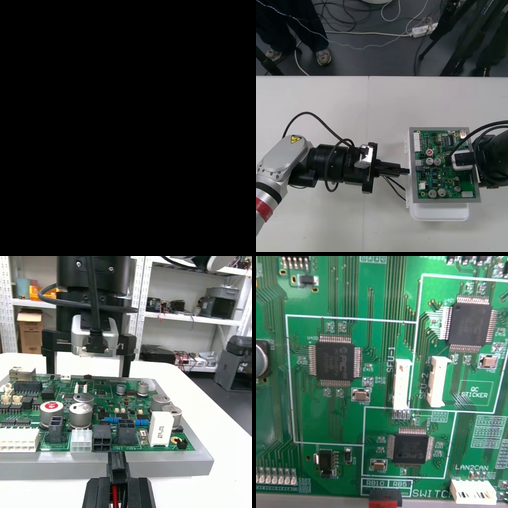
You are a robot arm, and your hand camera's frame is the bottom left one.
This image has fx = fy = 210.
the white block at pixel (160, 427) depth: 15.2 centimeters.
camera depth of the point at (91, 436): 14.6 centimeters.
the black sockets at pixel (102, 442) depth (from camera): 14.3 centimeters.
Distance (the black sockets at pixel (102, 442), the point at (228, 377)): 262.5 centimeters.
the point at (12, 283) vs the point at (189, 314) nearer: The point at (12, 283).
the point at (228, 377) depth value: 245.9 centimeters.
